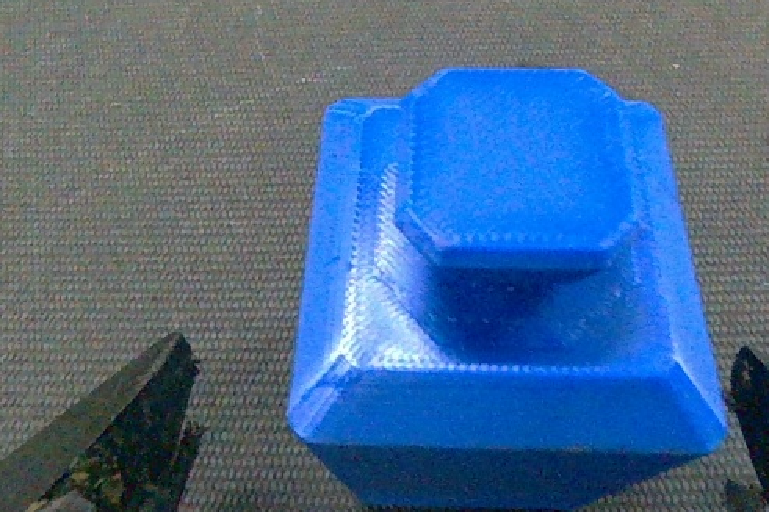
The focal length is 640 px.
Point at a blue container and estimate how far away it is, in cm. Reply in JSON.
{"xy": [505, 353], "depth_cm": 6.5}
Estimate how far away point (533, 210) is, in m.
0.061
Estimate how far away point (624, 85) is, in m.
0.181
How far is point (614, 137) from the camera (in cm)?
6.8
